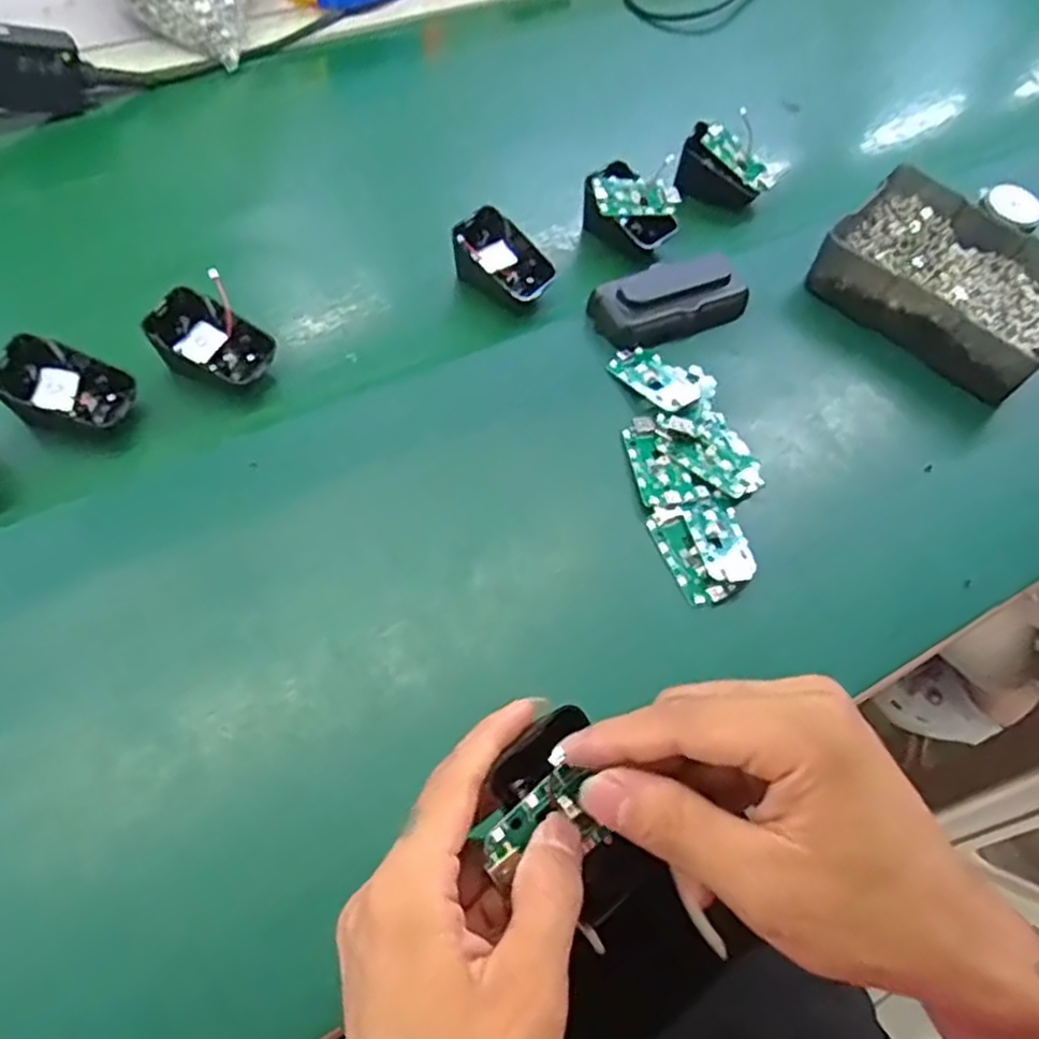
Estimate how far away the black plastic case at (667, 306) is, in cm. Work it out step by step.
Edge pixels: (595, 327), (737, 277)
Actual size: about 10.0 cm
Size in the image = sqrt((737 - 595)^2 + (327 - 277)^2) = 151 px
Focal length: about 770 px
Distance from the camera = focal length * actual size / size in the image = 770 * 10.0 / 151 = 51.0 cm
